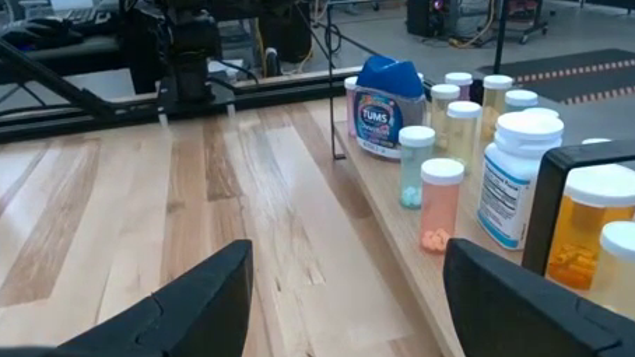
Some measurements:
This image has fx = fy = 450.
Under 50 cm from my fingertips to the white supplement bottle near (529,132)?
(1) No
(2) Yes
(2)
